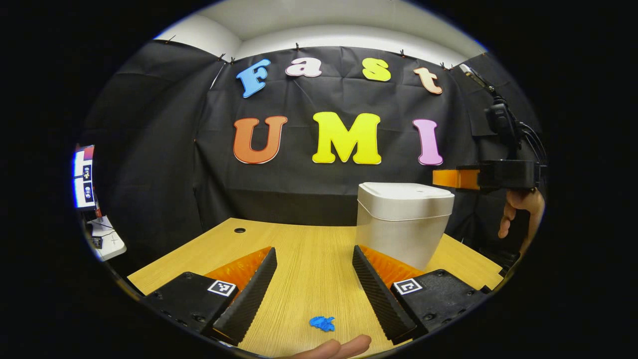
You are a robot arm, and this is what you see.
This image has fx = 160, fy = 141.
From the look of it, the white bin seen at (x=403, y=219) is 22.6 cm from the camera.
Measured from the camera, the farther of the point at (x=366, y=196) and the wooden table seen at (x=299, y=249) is the wooden table seen at (x=299, y=249).
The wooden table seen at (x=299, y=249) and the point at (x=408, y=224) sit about 37.5 cm from each other.
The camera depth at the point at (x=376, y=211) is 24.5 cm.
